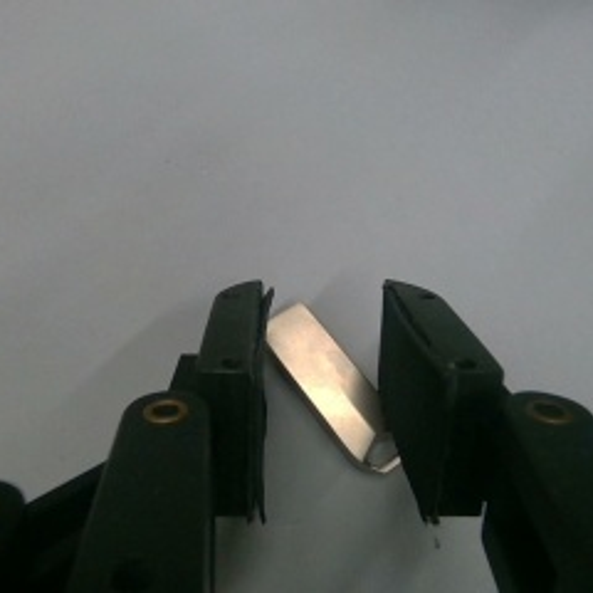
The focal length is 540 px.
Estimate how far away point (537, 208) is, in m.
0.14
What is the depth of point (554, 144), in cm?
14.9
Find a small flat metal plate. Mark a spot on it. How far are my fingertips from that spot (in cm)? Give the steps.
Where the fingertips would meet: at (314, 332), depth ≈ 11.4 cm
Small flat metal plate: at (332, 381), depth ≈ 10.9 cm
Forward = object depth - fingertip depth = 10.9 - 11.4 = -0.5 cm
Right of the fingertips ≈ 0.3 cm
Down from the fingertips ≈ 1.0 cm
Total distance = sqrt(forward^2 + right^2 + down^2) = sqrt((-0.5)^2 + 0.3^2 + 1.0^2) = 1.2 cm
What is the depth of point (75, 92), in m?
0.15
